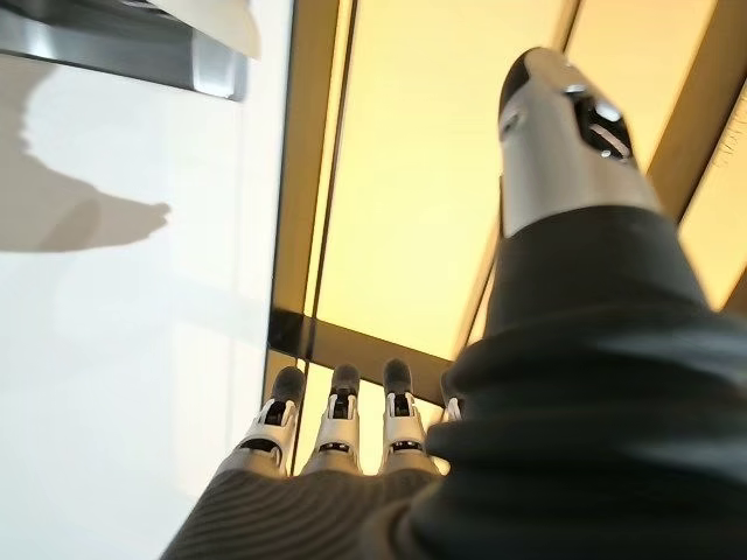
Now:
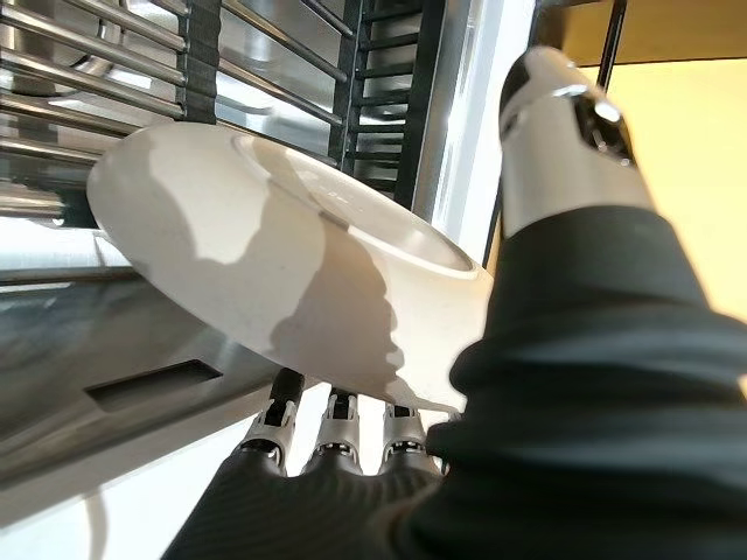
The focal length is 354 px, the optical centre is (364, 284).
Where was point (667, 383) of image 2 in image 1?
on the gripper
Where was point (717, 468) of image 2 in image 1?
on the gripper
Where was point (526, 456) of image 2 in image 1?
on the gripper
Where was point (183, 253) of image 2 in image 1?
out of view
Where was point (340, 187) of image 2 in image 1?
out of view
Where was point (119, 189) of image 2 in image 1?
out of view
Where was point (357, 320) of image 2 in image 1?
out of view
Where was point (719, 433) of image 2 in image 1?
on the gripper
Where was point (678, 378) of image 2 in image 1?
on the gripper
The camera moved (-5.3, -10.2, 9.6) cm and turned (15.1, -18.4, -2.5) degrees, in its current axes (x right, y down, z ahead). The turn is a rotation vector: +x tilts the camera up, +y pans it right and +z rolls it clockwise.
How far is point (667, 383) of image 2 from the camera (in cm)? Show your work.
Match in image 1: it moves with the camera, so can't triangulate
Depth by eye ≈ 4.1 cm
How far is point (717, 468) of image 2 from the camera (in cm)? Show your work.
Match in image 1: it moves with the camera, so can't triangulate
Depth by eye ≈ 3.7 cm
